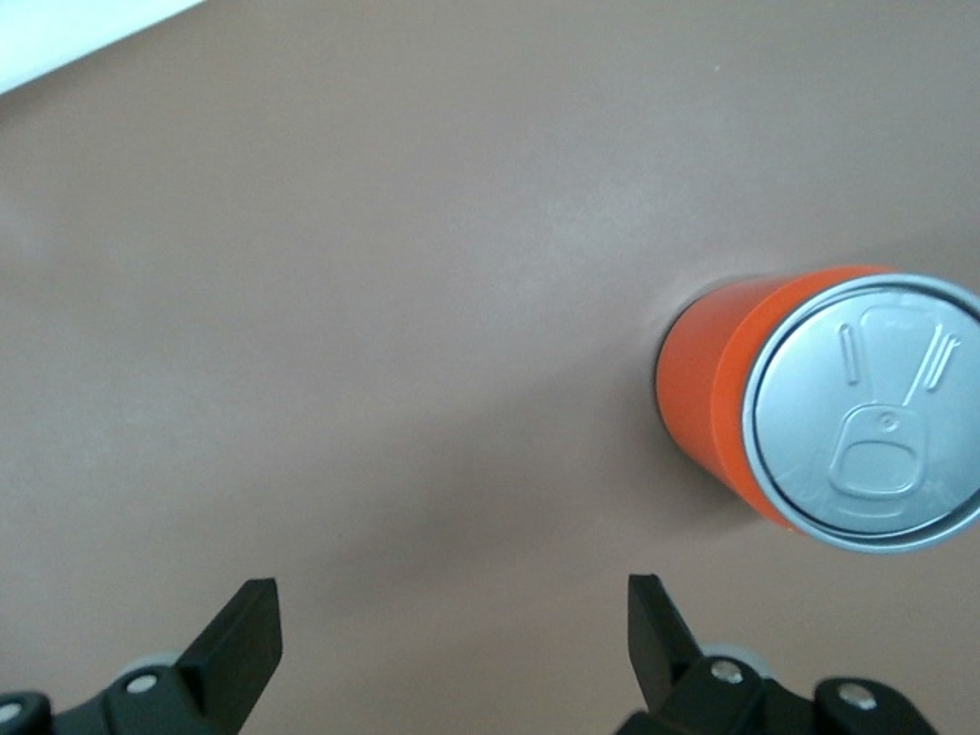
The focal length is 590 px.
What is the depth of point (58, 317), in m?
0.58
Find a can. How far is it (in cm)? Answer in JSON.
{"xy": [821, 391], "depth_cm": 35.6}
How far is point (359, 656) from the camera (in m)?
0.59
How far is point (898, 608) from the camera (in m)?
0.55
